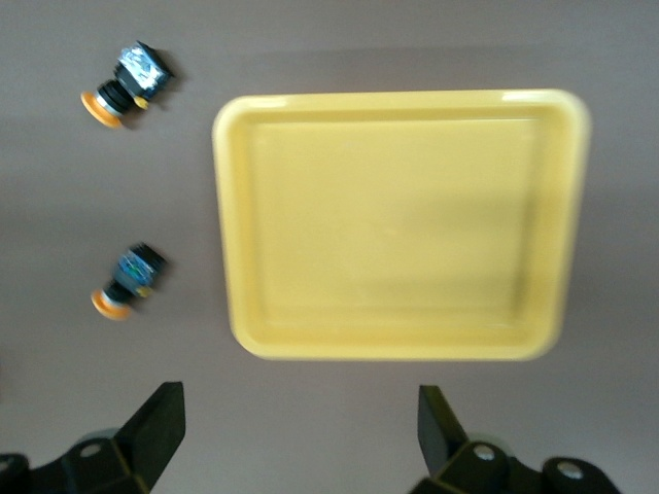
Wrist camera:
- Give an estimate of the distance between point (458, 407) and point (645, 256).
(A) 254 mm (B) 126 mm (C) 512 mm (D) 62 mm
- A
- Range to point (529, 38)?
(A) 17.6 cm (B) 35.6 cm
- B
